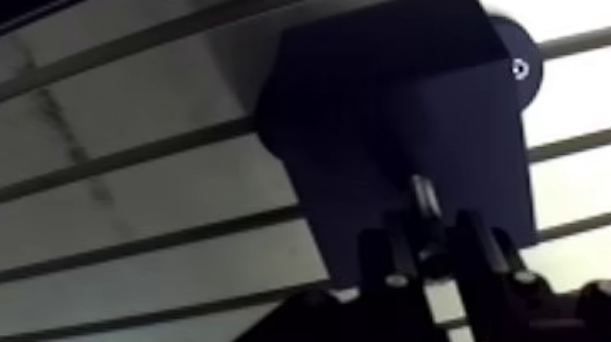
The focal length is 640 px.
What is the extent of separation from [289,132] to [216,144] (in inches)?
3.64

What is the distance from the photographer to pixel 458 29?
7.80 inches

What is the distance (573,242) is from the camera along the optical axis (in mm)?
305

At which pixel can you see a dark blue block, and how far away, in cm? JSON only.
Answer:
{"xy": [391, 104], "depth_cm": 18.4}

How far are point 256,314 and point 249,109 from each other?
0.126 meters

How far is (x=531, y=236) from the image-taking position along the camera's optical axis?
0.684 ft

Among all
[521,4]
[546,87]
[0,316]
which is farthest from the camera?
[0,316]

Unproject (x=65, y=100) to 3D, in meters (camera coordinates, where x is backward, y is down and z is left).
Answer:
(-0.265, -0.031, 0.105)

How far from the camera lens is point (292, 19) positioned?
0.243 meters

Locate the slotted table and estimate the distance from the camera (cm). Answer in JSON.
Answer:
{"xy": [116, 120], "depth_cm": 27.1}

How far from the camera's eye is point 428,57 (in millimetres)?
189

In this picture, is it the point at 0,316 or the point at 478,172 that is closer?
the point at 478,172

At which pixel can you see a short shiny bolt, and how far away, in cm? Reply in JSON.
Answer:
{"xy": [419, 199], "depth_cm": 18.8}

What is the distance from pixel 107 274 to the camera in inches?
12.80

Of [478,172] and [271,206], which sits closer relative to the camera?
[478,172]

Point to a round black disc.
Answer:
(528, 60)

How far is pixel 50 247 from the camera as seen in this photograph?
316mm

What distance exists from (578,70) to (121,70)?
192 mm

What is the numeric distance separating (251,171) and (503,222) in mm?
121

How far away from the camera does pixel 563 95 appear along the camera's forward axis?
25.7 cm

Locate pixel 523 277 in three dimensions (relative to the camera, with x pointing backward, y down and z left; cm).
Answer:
(-13.6, 2.4, -4.9)
